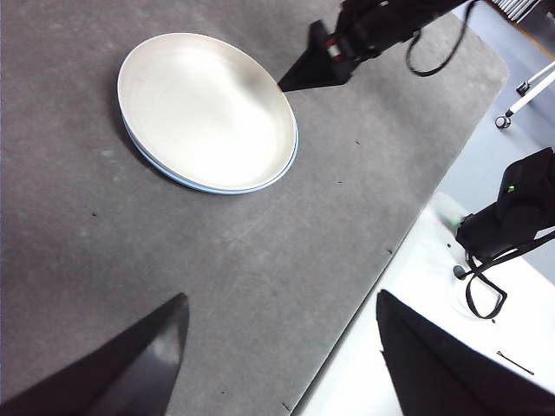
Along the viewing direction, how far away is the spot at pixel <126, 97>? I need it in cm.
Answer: Depth: 41.6cm.
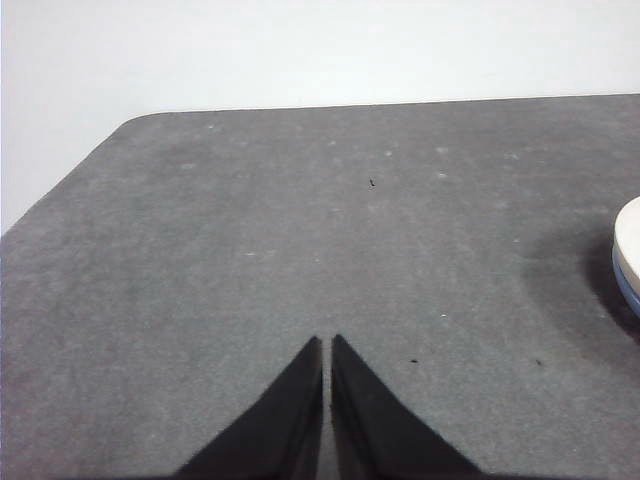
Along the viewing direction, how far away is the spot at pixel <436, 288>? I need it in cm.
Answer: Depth: 32.9cm.
